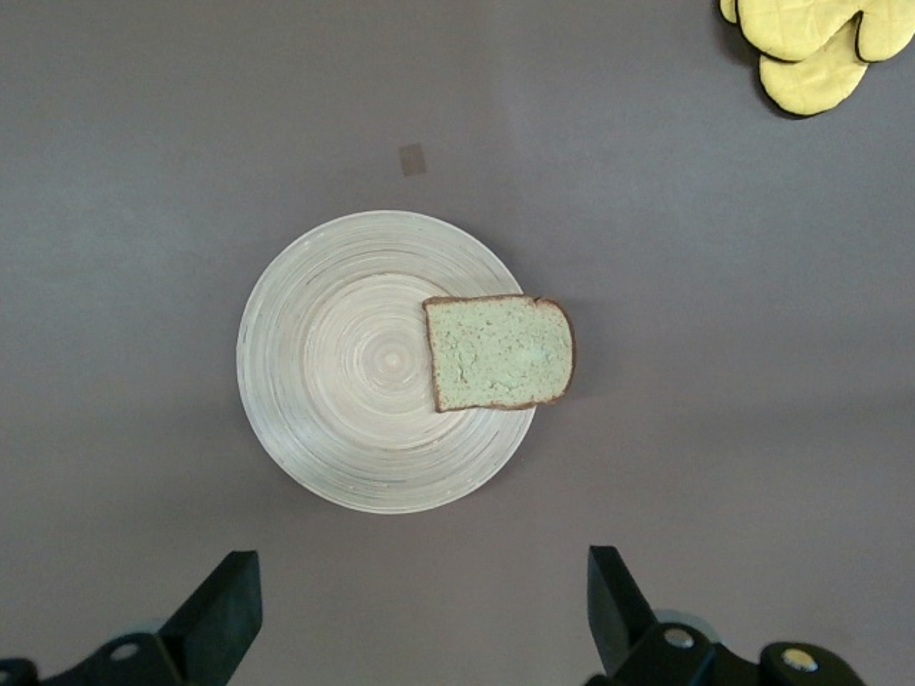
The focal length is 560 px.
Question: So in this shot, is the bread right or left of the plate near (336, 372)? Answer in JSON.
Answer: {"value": "right"}

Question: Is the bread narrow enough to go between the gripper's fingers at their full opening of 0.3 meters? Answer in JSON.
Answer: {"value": true}

